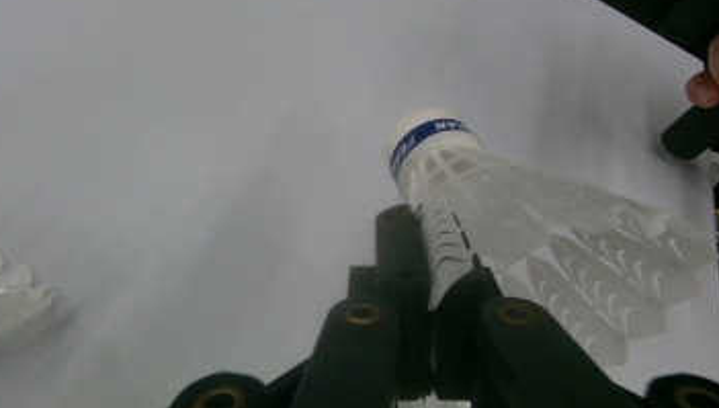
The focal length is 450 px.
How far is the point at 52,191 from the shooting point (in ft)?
0.538

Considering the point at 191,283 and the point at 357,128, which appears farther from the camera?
the point at 357,128

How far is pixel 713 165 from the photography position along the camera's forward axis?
0.282 m

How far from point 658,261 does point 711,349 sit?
0.149 metres

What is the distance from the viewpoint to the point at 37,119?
177 millimetres

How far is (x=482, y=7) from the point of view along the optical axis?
0.298 meters

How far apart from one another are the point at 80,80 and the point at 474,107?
0.190 metres

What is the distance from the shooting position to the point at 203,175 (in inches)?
7.22

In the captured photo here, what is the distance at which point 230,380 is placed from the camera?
0.062 m

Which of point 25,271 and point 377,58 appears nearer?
point 25,271

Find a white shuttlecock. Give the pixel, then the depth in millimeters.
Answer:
(470,193), 106 millimeters

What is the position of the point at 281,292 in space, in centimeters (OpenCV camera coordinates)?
(-2.9, 3.3, 16.7)

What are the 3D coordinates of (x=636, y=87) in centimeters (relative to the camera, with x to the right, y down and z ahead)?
(19.0, -8.0, 30.0)

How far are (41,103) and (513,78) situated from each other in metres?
0.240

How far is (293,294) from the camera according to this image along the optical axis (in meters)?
0.168

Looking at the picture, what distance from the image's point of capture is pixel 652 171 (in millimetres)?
261

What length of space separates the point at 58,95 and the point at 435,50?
191 mm
